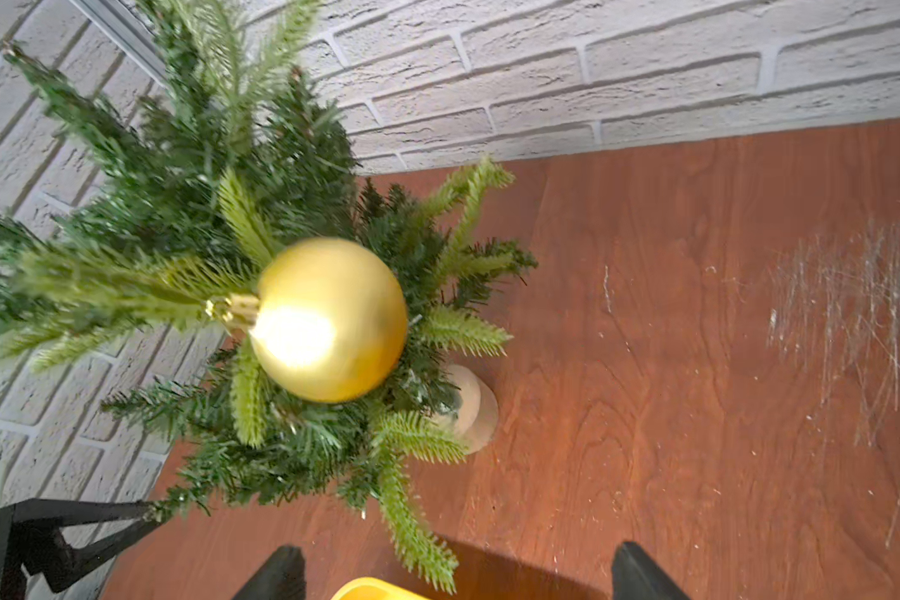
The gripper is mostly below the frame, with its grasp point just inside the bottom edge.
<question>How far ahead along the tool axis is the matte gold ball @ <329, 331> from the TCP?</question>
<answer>around 6.6cm</answer>
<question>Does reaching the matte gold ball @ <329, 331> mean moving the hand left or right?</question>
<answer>left</answer>
